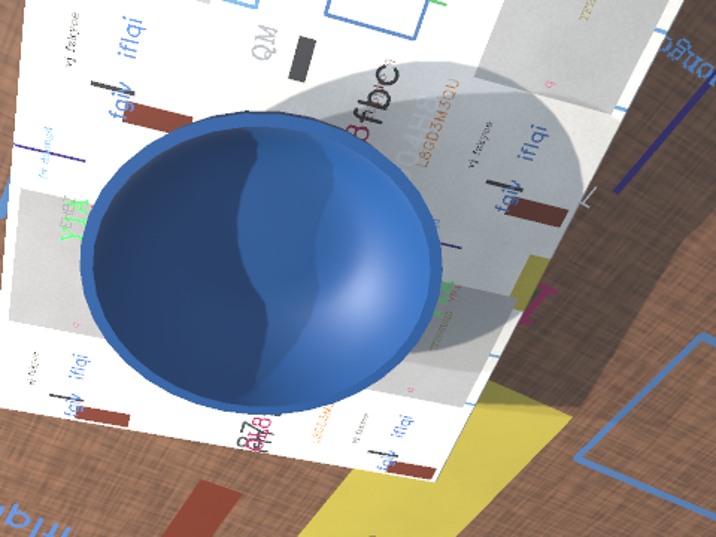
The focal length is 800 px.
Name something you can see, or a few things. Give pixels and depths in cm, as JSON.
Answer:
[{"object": "bowl", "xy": [261, 263], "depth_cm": 21.6}, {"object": "box", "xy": [372, 70], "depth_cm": 19.3}]

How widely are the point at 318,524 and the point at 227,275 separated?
6.59 inches

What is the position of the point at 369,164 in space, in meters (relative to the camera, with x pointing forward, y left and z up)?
(0.188, -0.003, 0.024)

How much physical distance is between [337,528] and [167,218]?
0.193 metres

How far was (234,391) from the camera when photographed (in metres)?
0.216

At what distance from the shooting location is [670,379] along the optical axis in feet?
1.022

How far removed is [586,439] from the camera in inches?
12.84

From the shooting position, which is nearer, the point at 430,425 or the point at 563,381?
the point at 430,425

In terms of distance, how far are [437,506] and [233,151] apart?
0.206 meters

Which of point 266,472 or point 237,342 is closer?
point 237,342

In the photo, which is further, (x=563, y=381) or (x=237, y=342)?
(x=563, y=381)

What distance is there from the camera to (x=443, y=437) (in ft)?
0.861

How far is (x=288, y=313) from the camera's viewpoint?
0.224 m

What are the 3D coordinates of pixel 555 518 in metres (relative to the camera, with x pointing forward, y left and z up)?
(0.352, -0.086, -0.108)

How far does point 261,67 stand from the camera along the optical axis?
19.0cm

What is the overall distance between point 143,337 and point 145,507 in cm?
15.2

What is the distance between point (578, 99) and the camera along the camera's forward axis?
20.1cm

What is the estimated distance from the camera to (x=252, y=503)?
334 mm
